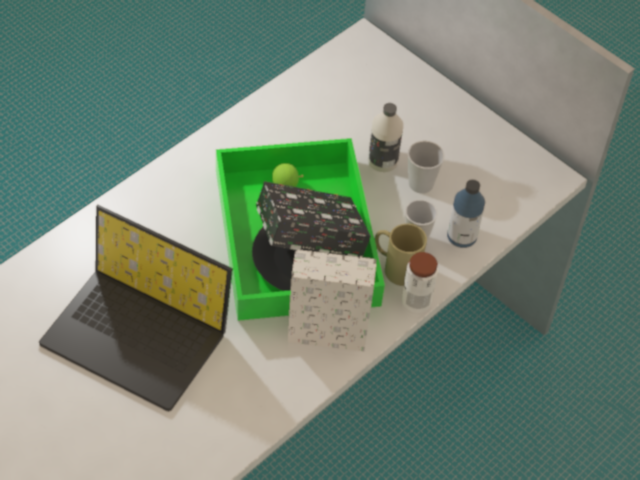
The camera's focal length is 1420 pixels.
Q1. How much distance separates the camera from the mug near (401, 250)? Answer in meters.
A1. 2.99

Q2. Is the separation between the jar near (420, 282) and the camera under 1 metre? (Y/N)
A2. N

Q3. Find the depth of the spot at (536, 236). Answer in meters.
A3. 3.46

Q4. How far into the scene is the bottle near (466, 215), counting from the camera? Answer in meters.
A4. 2.95

Q5. Which is nearer to the camera, would you say: the spot at (226, 348) or the spot at (483, 103)?
A5. spot at (226, 348)

Q6. Give the depth of the laptop near (144, 312) relative to the camera. Answer in meters.
A6. 2.88

Q7. how far away is the spot at (173, 220) from the camera in this shot
Answer in meters.
A7. 3.04

